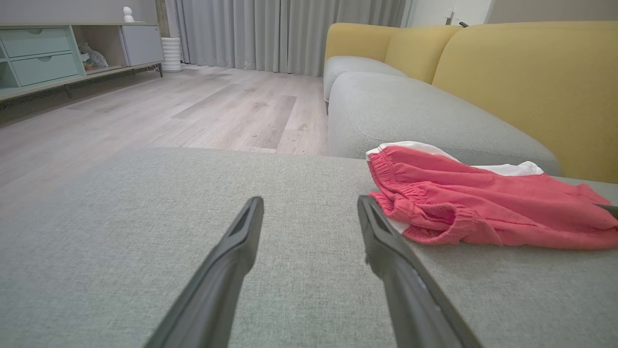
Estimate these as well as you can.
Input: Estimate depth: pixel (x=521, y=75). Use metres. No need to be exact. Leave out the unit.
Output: 0.78
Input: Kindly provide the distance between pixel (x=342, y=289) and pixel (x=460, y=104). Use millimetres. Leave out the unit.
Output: 962
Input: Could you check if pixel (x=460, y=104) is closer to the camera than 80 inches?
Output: yes
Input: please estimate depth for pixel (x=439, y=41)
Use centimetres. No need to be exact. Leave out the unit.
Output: 138
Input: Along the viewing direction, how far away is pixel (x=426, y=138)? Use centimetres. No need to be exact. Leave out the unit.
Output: 57
